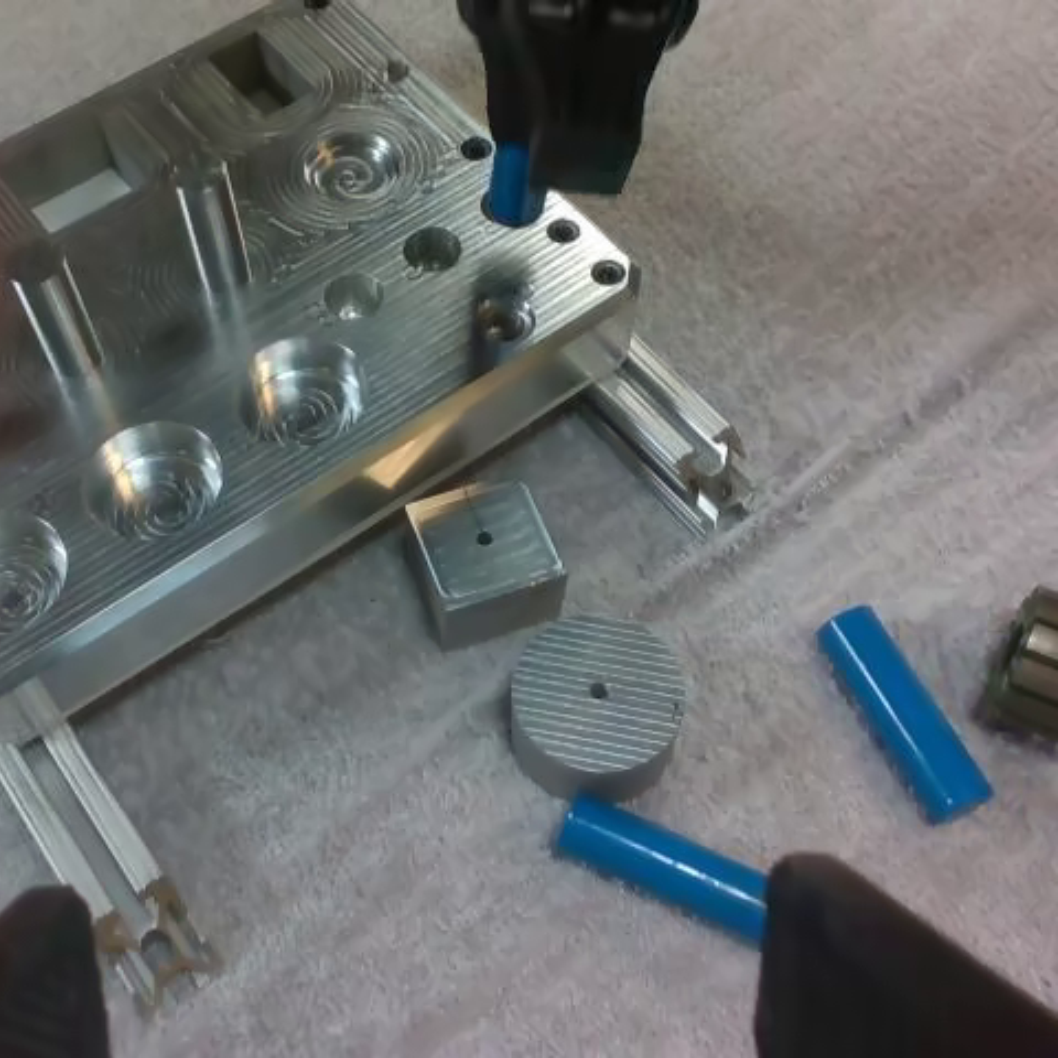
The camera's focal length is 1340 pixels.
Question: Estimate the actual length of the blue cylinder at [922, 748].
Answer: around 6.4 cm

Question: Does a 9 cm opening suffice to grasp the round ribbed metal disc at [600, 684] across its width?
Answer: yes

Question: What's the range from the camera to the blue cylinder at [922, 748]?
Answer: around 38.1 cm

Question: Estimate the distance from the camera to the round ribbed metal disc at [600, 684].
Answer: around 38.2 cm

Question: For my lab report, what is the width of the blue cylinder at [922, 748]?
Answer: around 1.9 cm

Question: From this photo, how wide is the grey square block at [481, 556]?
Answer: around 4.1 cm

